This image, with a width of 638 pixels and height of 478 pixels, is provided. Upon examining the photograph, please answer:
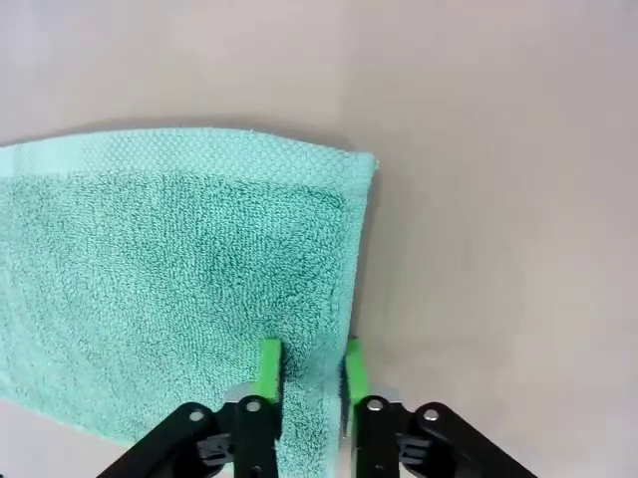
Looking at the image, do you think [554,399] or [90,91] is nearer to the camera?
[90,91]

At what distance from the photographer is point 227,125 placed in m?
0.119

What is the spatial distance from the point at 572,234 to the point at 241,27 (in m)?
0.149

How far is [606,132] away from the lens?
0.106m

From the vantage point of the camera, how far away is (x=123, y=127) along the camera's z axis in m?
0.122

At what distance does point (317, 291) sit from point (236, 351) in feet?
0.150

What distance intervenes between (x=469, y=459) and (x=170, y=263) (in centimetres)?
12.7

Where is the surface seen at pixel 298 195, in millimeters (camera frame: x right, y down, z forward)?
(-8, -18, 125)

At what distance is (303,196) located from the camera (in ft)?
0.410

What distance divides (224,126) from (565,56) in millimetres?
130

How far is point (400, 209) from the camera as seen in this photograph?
12.6 centimetres

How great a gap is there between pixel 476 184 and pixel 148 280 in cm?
13.7

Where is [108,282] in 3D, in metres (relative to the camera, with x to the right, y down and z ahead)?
(-0.097, 0.016, 0.144)

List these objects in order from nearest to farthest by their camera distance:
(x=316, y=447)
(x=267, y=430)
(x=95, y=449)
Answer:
1. (x=267, y=430)
2. (x=316, y=447)
3. (x=95, y=449)

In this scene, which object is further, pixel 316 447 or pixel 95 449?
pixel 95 449

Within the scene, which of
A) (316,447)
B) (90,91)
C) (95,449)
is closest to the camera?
(90,91)

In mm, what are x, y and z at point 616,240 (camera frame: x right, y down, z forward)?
(131, -3, 121)

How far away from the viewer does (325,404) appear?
13.6 cm

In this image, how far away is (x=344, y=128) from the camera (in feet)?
0.384

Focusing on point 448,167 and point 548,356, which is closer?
point 448,167

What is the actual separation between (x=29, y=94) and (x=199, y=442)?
0.165 metres

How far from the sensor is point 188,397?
160 mm

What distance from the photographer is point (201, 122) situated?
0.392 ft
